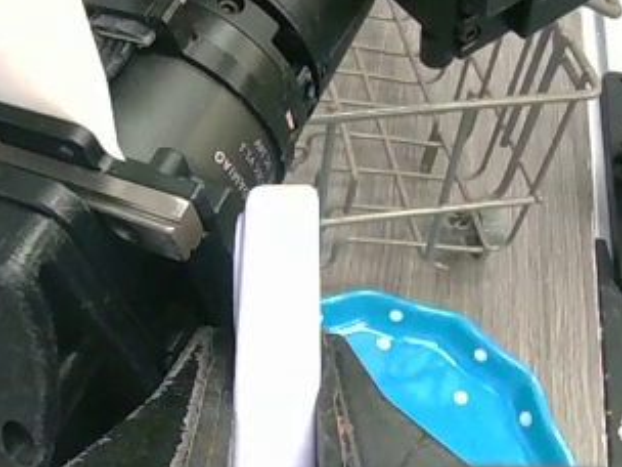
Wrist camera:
distant one of pixel <510, 291>, pixel <207, 427>: pixel <510, 291>
distant one of pixel <283, 199>, pixel <547, 410>: pixel <547, 410>
distant one of pixel <594, 134>, pixel <64, 328>: pixel <594, 134>
